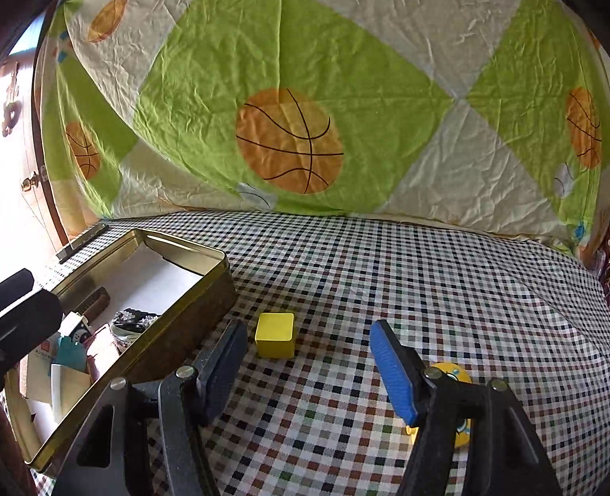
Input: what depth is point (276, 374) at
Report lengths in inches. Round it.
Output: 7 inches.
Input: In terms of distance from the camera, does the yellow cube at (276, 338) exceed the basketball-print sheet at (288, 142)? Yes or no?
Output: No.
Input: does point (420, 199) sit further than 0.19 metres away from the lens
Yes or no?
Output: Yes.
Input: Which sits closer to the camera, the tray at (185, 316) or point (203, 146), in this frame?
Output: The tray at (185, 316).
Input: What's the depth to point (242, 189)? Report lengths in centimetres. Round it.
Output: 38 centimetres.
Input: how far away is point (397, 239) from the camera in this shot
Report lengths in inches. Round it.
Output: 13 inches.
